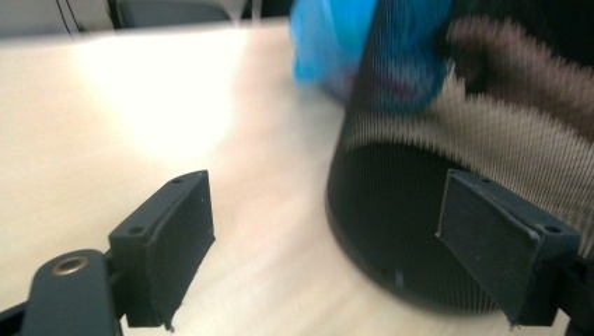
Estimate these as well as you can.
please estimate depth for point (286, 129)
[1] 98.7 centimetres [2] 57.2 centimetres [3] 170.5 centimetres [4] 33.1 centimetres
4
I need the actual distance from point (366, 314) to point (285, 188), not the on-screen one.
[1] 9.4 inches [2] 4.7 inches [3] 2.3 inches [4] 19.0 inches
2
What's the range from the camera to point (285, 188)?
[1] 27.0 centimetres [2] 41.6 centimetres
1
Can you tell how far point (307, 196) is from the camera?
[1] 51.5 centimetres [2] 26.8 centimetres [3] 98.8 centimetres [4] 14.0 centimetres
2
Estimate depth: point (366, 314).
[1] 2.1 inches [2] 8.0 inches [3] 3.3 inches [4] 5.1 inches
2
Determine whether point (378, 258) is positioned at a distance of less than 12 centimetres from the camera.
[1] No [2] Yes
1
